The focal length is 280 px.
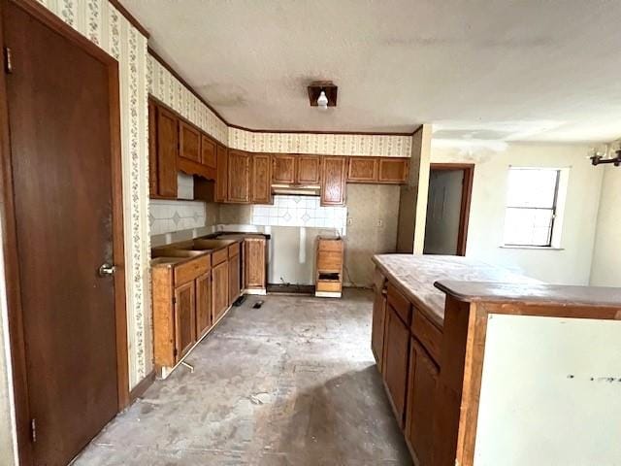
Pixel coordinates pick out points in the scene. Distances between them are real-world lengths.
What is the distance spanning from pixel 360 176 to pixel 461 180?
1.86 meters

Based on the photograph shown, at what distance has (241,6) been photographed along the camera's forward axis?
1.56 metres

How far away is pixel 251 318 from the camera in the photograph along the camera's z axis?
3.33 m

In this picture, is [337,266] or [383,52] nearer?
[383,52]

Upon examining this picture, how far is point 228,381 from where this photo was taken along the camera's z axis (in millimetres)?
2158

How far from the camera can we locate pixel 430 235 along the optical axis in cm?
576

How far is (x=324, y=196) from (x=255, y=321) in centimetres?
203

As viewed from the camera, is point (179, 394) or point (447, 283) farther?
point (179, 394)

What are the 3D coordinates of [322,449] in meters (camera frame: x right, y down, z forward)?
(0.07, 1.20, 1.57)

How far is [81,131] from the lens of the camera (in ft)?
4.74

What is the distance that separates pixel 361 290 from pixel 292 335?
193 cm

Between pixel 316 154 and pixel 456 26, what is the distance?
2629 mm

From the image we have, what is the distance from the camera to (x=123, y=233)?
1.75 m

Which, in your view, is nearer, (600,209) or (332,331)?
(332,331)

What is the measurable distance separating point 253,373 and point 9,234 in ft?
5.77

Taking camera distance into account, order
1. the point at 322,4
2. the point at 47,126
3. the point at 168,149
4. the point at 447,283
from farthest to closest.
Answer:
the point at 168,149 → the point at 322,4 → the point at 47,126 → the point at 447,283

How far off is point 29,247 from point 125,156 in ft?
2.51

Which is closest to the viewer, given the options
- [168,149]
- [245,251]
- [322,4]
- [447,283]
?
[447,283]

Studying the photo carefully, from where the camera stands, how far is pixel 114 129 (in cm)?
166

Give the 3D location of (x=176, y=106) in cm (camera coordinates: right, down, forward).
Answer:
(-117, -110, 246)

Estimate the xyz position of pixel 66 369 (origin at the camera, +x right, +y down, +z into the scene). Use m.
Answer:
(-1.21, 0.67, 1.40)

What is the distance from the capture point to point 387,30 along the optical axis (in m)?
1.74

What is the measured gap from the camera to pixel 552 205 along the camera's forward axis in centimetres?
463
